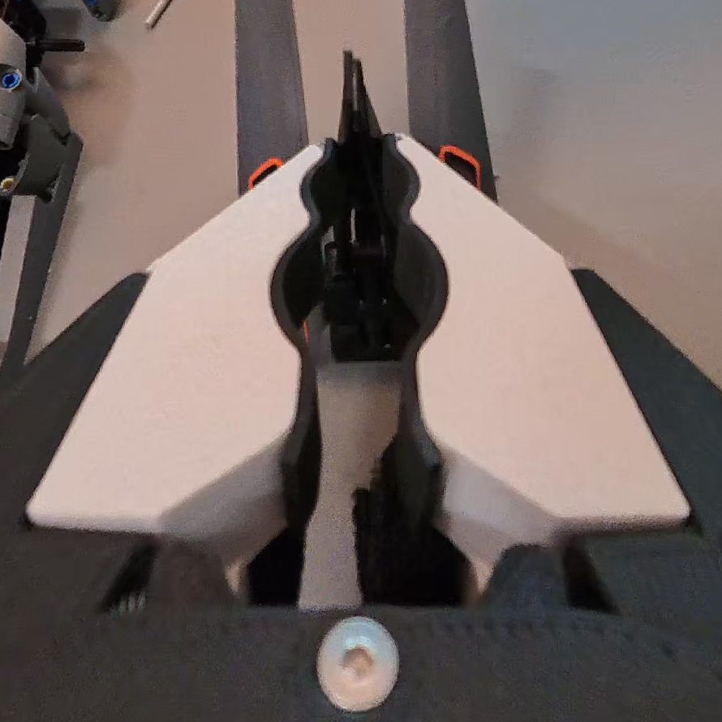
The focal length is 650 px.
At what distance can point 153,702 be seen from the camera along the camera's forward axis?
54 millimetres

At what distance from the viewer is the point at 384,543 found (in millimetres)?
193

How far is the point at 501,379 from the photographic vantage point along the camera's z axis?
0.080m

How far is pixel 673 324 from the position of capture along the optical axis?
0.198 meters

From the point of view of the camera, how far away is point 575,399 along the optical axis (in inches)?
3.07

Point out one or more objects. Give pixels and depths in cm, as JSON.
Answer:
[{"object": "grey table", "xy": [680, 191], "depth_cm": 20.5}]

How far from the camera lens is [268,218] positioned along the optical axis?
10.3 cm

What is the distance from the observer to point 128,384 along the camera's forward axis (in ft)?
0.261

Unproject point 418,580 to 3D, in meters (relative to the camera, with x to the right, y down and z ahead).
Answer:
(0.016, 0.054, 0.191)

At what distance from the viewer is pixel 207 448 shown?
73mm

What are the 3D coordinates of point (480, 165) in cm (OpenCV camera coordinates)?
(2.8, -4.6, 14.5)
